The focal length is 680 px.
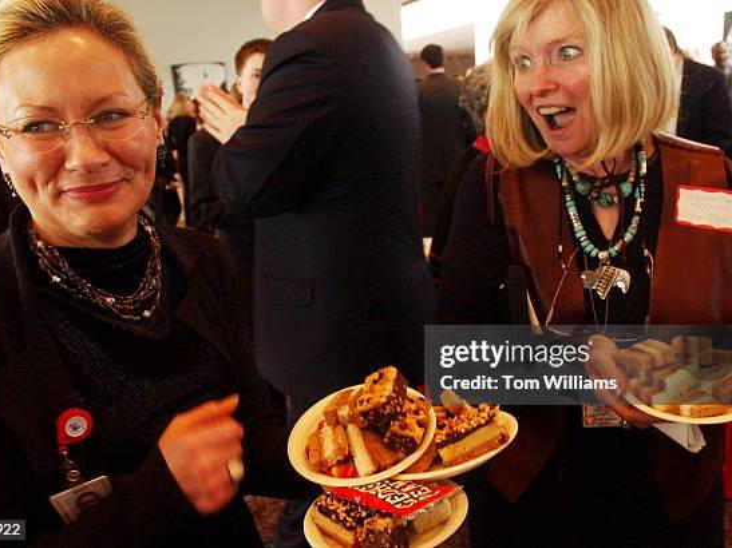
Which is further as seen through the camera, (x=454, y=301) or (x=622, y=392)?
(x=454, y=301)

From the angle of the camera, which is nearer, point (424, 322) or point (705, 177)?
point (705, 177)

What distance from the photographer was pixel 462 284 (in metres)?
1.13

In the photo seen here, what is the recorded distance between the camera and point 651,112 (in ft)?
3.41

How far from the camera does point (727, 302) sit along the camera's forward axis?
103 cm

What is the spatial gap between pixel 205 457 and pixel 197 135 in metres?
1.86

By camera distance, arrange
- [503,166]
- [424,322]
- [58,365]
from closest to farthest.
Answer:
[58,365]
[503,166]
[424,322]

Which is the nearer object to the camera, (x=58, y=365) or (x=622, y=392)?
(x=58, y=365)

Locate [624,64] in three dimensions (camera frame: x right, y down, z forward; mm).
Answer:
(377, -306, 996)

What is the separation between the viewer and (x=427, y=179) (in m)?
3.68

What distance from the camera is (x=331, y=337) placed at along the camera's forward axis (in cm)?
164

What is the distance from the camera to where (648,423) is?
0.92 m

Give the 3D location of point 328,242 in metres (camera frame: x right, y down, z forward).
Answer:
(-0.09, -0.07, 1.58)

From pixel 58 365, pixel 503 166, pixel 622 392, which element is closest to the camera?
pixel 58 365

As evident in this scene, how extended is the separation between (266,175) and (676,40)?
2.71ft

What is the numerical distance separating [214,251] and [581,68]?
1.98 feet

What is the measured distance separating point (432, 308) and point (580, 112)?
2.84 feet

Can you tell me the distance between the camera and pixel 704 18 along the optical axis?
984 mm

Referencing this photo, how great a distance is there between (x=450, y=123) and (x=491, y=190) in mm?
2523

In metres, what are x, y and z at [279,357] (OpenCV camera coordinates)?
(-0.22, 0.21, 1.69)

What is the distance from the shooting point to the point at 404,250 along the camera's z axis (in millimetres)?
1709

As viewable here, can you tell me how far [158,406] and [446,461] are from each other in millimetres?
360

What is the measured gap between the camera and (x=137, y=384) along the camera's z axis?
0.79 m
